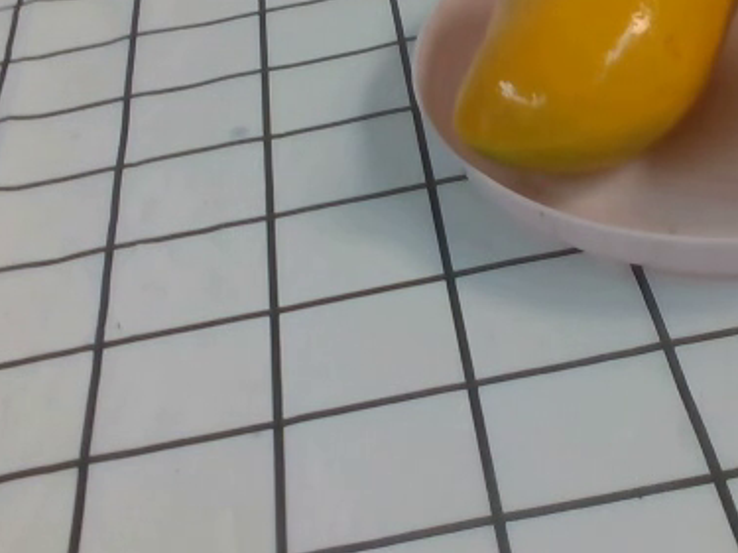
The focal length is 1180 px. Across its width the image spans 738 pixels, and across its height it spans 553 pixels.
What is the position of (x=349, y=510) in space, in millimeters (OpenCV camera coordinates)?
(-4, 52, 267)

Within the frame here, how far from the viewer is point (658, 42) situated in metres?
0.30

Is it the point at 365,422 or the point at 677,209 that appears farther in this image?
the point at 677,209

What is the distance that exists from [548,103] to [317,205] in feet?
0.26

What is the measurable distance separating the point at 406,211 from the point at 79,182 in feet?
0.36

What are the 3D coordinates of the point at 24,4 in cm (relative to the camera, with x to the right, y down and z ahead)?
(-13.4, -10.6, 46.8)

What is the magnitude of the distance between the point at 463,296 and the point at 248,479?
7.3cm

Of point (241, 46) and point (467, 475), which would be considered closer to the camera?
point (467, 475)

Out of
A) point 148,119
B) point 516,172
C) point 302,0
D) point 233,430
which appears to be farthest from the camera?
point 302,0

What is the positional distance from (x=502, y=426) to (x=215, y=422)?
0.234 feet

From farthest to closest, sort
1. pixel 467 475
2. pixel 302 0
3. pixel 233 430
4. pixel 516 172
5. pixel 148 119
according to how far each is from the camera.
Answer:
pixel 302 0, pixel 148 119, pixel 516 172, pixel 233 430, pixel 467 475

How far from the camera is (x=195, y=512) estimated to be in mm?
276

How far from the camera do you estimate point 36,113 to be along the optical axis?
0.41 metres

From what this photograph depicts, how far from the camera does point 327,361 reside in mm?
301

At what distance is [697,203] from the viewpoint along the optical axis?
0.31m

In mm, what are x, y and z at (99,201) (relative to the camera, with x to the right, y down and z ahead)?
(-83, -23, 368)

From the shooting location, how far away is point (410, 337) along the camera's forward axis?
0.30 m

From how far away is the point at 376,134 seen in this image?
14.36 inches

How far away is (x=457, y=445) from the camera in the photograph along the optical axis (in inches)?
10.77

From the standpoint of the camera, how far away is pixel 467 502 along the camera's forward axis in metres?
0.26

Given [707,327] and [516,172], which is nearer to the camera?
[707,327]

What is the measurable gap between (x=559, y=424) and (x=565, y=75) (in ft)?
0.29

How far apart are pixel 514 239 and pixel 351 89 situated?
0.10m
